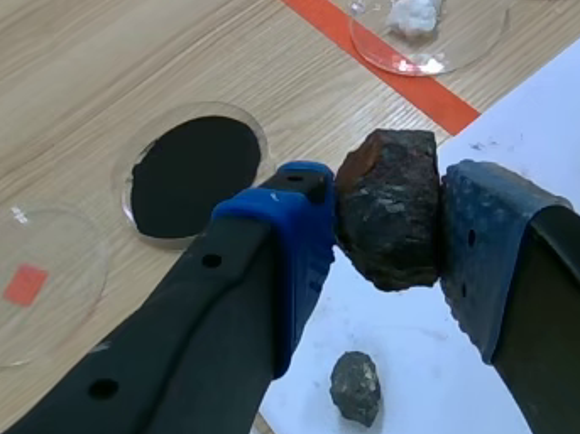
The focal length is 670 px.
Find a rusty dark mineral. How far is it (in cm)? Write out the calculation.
Location: (393, 198)
Opposite edges: (337, 210), (438, 210)
Apparent size = 438 - 337 = 101 px
True size ≈ 2.2 cm
Distance from the camera = focal length × true size / apparent size = 670 × 2.2 / 101 = 14.6 cm
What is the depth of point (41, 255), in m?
0.35
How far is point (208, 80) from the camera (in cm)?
39.5
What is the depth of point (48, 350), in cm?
32.0
